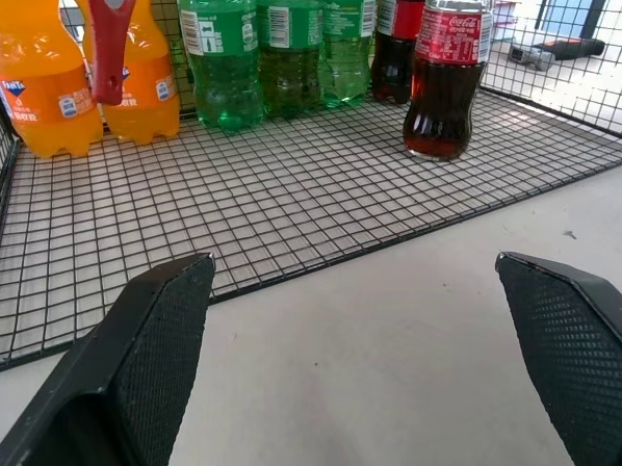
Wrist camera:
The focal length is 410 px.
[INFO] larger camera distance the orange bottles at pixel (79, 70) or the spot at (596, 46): the spot at (596, 46)
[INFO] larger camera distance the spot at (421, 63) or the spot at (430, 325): the spot at (421, 63)
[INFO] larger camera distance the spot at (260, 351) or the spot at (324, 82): the spot at (324, 82)
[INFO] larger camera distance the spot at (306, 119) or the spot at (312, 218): the spot at (306, 119)
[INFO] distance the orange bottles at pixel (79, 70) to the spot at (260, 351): 274 mm
